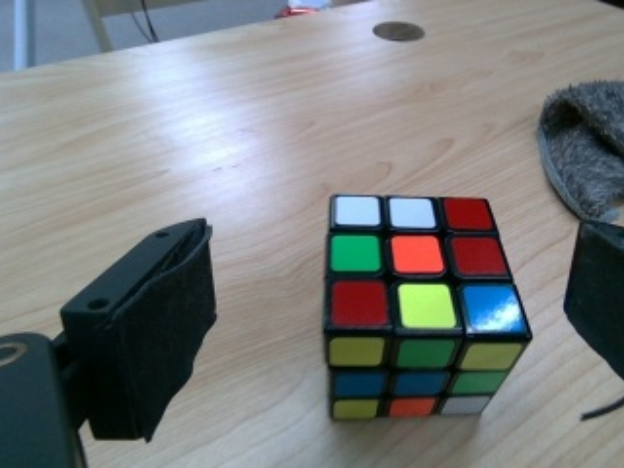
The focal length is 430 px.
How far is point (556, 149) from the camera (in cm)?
25.6
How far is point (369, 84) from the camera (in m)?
0.32
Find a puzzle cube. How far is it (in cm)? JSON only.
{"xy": [416, 309], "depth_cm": 11.6}
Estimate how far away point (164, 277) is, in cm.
7.4
